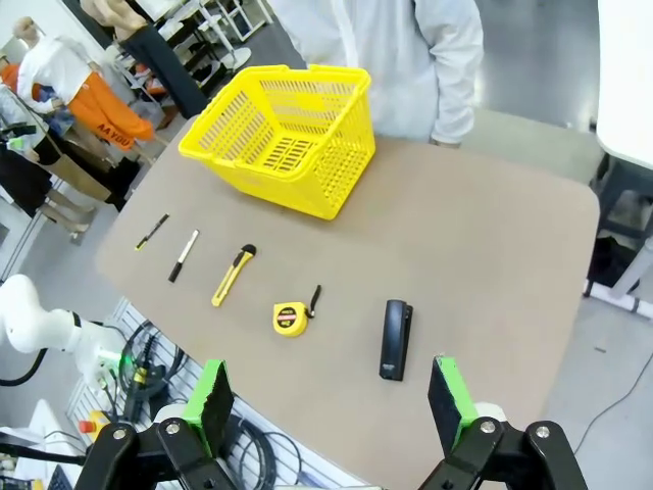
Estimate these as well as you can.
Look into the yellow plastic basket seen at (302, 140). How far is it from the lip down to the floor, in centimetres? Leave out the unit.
19.0

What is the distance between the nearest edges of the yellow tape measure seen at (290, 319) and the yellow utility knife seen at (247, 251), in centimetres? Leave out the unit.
12.9

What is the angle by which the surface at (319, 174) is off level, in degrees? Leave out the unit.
77

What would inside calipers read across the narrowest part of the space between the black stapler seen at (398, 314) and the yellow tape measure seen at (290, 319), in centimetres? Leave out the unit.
14.1

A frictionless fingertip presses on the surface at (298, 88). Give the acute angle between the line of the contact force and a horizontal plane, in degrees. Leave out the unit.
10

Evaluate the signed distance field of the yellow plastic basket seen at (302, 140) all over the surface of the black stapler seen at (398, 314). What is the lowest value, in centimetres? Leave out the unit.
19.7

